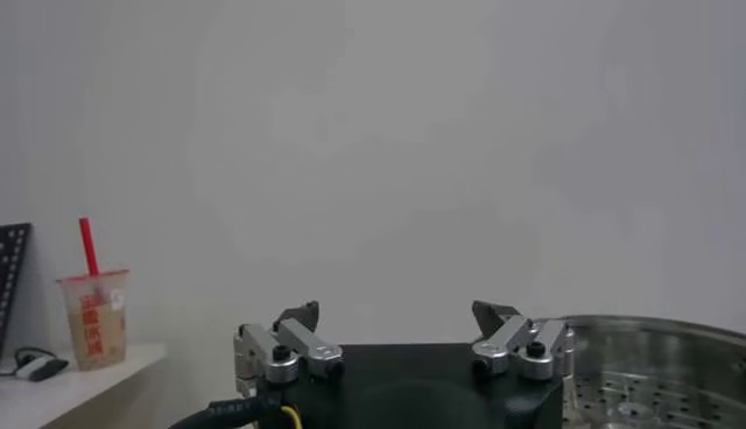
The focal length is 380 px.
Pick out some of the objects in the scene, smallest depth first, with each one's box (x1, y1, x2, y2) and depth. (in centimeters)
- plastic cup: [57, 269, 129, 371]; 55.2 cm
- red straw: [79, 218, 99, 276]; 57.5 cm
- black perforated panel: [0, 224, 31, 356]; 69.3 cm

